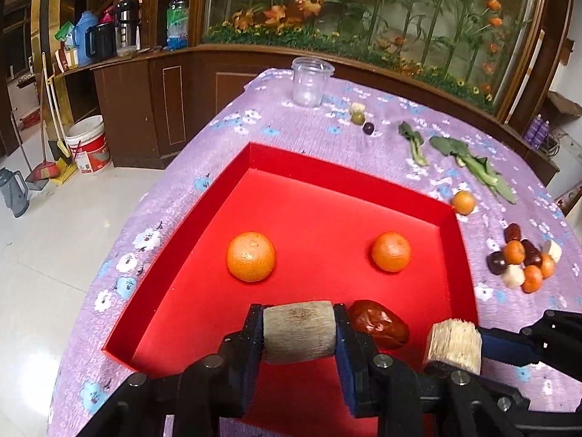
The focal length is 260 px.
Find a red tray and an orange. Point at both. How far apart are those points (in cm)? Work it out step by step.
Red tray: pixel (321, 214), depth ≈ 24.7 cm
Orange: pixel (251, 255), depth ≈ 17.1 cm
Difference in the image plane ≈ 6.5 cm
Depth difference = 24.7 − 17.1 = 7.6 cm
Total distance = √(difference in the image plane² + depth difference²) = √(6.5² + 7.6²) = 10.0 cm
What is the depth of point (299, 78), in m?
0.389
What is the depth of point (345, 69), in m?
1.053
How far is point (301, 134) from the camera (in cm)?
35.4
